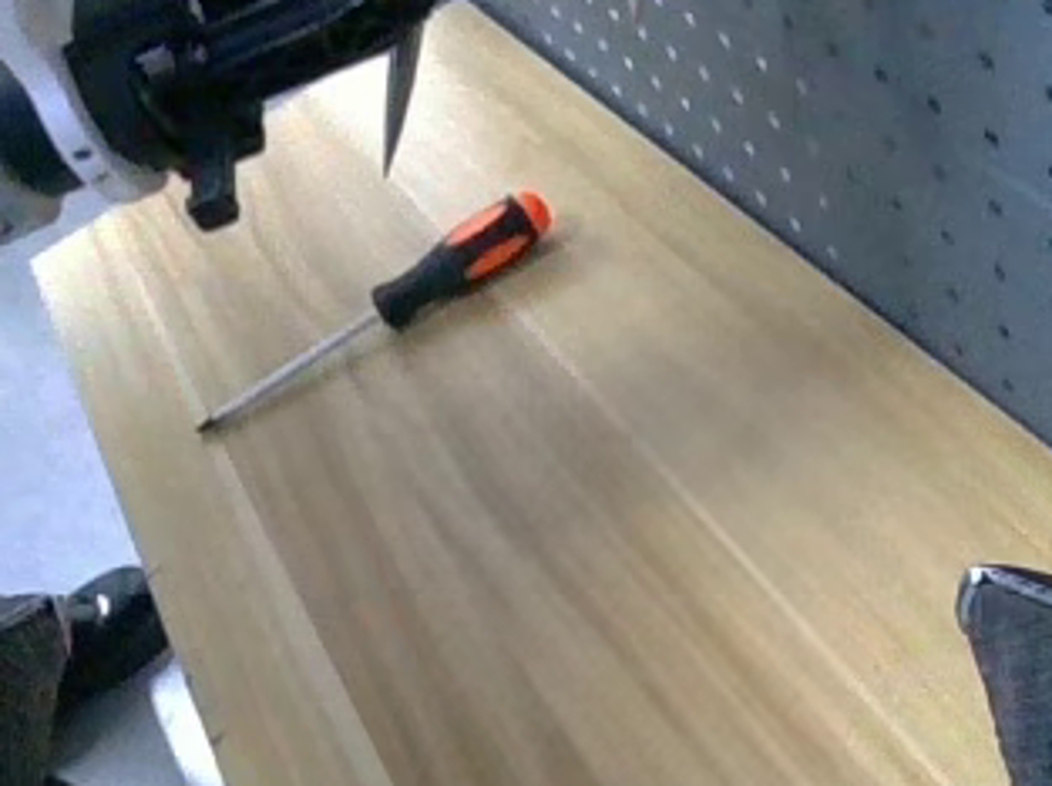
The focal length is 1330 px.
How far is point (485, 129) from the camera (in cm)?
66.8
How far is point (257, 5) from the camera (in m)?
0.375
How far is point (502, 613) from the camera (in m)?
0.471
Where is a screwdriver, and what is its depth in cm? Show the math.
Location: (495, 240)
Endpoints: (198, 424), (546, 207)
Size in pixels = √((546 - 198)² + (424 - 207)²) = 410 px
True size ≈ 18.2 cm
Distance from the camera = focal length · true size / size in pixels = 1330 · 18.2 / 410 = 59.0 cm
